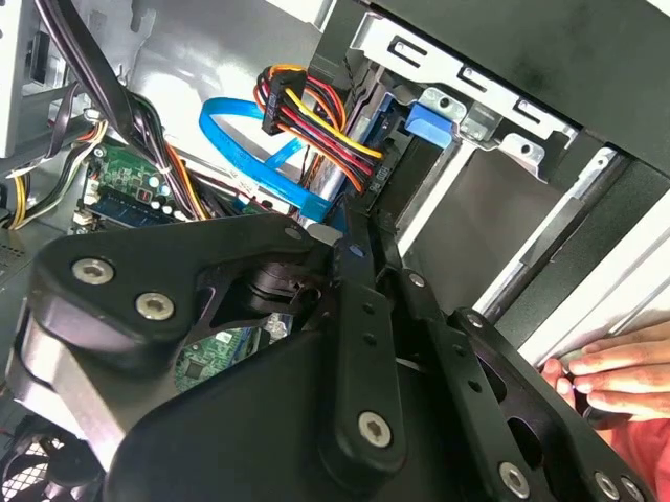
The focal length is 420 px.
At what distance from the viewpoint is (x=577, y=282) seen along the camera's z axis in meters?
0.16

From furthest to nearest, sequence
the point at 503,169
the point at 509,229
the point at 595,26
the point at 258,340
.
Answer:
1. the point at 258,340
2. the point at 503,169
3. the point at 509,229
4. the point at 595,26

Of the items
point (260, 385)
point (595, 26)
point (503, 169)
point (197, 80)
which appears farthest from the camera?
point (197, 80)

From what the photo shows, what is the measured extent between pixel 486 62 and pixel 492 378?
9.3cm

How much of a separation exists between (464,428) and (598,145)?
0.12m

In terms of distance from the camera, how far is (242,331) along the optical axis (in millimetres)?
379

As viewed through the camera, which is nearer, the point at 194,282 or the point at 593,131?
the point at 194,282

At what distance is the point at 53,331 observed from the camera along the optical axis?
0.224 ft

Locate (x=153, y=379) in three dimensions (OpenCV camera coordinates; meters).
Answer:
(-0.031, 0.023, 0.071)

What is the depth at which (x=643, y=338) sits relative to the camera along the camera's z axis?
0.39 metres

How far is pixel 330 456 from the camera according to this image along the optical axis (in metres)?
0.06

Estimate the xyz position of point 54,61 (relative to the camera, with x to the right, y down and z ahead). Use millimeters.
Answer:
(-186, -125, 274)

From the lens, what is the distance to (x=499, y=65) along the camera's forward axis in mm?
126

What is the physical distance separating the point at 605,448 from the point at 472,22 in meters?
0.12

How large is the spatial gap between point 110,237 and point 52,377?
0.087 feet

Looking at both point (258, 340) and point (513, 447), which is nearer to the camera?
point (513, 447)

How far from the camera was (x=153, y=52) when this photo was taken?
0.28 meters

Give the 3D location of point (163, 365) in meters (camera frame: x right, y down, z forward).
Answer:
(-0.029, 0.020, 0.071)

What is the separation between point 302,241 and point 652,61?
0.394ft

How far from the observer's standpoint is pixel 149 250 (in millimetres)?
82

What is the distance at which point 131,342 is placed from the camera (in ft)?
0.22

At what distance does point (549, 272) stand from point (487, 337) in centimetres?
6.0

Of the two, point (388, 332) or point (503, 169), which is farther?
point (503, 169)
